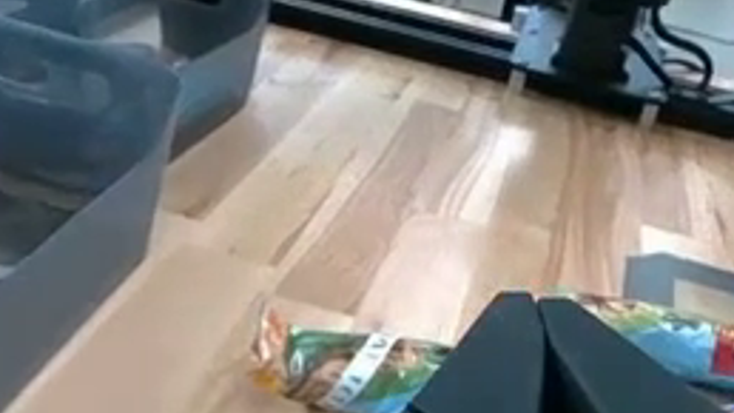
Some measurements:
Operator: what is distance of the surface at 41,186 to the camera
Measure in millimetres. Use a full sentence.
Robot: The surface at 41,186 has a depth from the camera of 469 millimetres.
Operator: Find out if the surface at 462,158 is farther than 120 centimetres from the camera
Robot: No.
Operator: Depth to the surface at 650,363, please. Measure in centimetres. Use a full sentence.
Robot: The estimated depth of the surface at 650,363 from the camera is 8.2 centimetres.
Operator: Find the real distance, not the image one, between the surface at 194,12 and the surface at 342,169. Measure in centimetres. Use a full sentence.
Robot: A string stretched from the surface at 194,12 to the surface at 342,169 would measure 16.8 centimetres.
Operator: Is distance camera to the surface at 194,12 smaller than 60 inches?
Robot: Yes.
